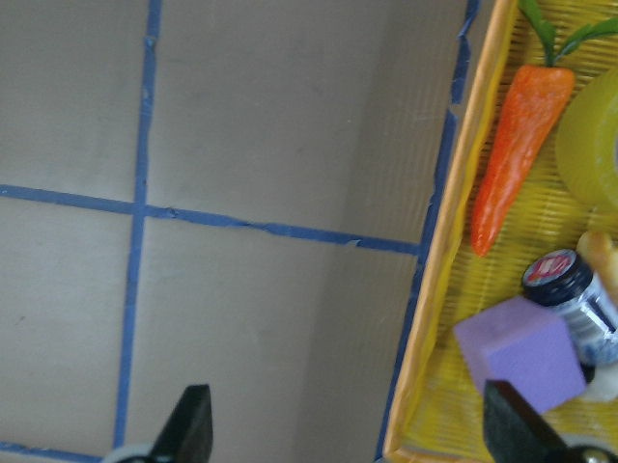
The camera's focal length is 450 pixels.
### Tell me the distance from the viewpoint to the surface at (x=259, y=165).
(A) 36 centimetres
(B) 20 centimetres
(A)

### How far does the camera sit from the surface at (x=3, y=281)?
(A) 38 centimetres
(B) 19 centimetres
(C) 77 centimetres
(A)

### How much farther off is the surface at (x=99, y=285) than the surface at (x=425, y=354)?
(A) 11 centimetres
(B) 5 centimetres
(B)

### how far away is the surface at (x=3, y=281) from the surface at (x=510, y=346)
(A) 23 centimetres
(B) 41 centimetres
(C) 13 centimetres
(B)

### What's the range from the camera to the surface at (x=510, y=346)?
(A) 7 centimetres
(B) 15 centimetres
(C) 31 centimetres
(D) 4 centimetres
(C)

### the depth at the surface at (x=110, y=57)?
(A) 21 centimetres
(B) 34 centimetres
(B)

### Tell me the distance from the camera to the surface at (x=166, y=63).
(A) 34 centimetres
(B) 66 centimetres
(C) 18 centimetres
(A)

